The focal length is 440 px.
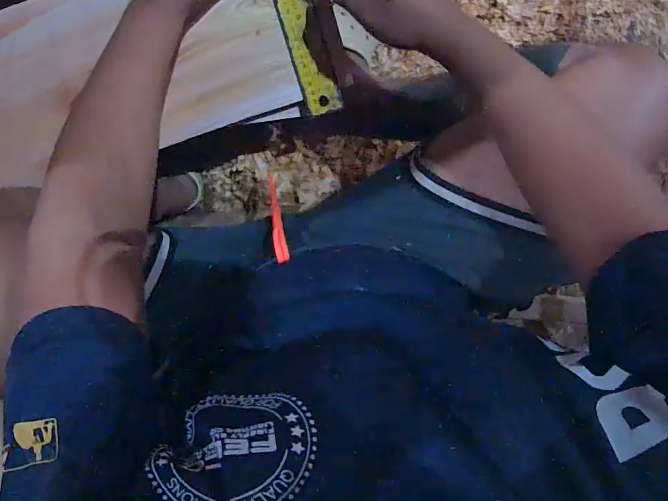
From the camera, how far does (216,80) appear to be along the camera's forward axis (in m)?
0.415

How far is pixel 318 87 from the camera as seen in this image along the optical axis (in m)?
0.435

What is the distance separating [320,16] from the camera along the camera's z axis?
40.2 cm

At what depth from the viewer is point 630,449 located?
0.151m

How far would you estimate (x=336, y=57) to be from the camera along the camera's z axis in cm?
42.7

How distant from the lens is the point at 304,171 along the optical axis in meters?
0.637

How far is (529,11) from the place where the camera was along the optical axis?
0.605 metres

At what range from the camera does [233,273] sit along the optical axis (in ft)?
1.199
